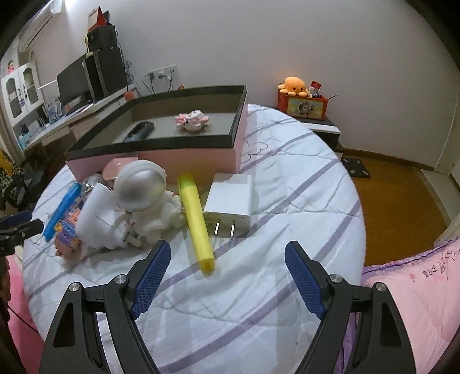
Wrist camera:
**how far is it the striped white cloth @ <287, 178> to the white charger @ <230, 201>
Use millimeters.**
80 millimeters.

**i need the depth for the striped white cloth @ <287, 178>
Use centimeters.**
18.7 centimeters.

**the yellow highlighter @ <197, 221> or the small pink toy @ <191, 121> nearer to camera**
The yellow highlighter.

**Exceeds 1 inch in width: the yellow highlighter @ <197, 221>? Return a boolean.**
False

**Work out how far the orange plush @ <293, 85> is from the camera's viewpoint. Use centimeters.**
89.3 centimeters.

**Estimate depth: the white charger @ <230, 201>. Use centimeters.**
14.7 centimeters.

